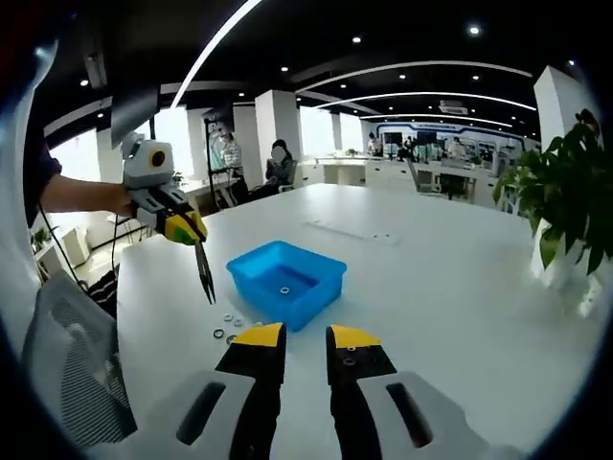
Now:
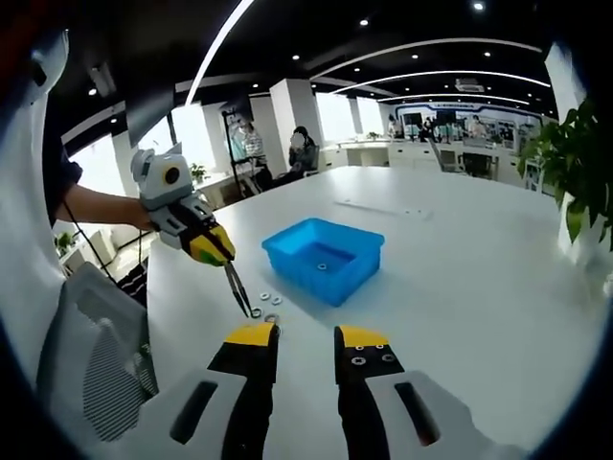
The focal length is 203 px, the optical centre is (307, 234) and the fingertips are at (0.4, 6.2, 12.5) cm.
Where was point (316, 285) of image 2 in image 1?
[277, 309]
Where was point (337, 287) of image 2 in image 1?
[298, 313]
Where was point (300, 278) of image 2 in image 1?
[262, 301]
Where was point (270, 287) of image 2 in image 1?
[233, 308]
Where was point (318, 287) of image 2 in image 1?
[279, 311]
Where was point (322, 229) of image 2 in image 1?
[287, 253]
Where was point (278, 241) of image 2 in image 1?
[243, 262]
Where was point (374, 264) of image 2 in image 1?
[336, 292]
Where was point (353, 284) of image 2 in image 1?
[314, 309]
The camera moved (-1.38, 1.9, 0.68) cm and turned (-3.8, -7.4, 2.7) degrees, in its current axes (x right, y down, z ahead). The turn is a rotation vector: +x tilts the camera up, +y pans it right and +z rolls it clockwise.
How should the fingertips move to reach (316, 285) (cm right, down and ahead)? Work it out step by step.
Match in image 1: (277, 309)
Lens distortion: too large to triangulate
Depth ≈ 25.6 cm
Right of the camera = (x − centre x) × depth ÷ focal length = (316 − 307) × 25.6 ÷ 203 = 1.1 cm
Down from the camera = (y − centre y) × depth ÷ focal length = (285 − 234) × 25.6 ÷ 203 = 6.4 cm
Offset = (right, down, depth) − fingertips = (1.1, 6.4, 25.6) − (0.4, 6.2, 12.5) = (0.7, 0.2, 13.1) cm
Would the fingertips close on that exact spot? no
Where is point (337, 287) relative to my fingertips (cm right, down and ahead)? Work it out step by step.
Match in image 1: (298, 313)
Lens distortion: too large to triangulate
Depth ≈ 23.0 cm
Right of the camera ≈ 3.5 cm
Down from the camera ≈ 6.3 cm
Offset = (right, down, depth) − fingertips = (3.5, 6.3, 23.0) − (0.4, 6.2, 12.5) = (3.1, 0.1, 10.5) cm
Would the fingertips close on that exact spot? no
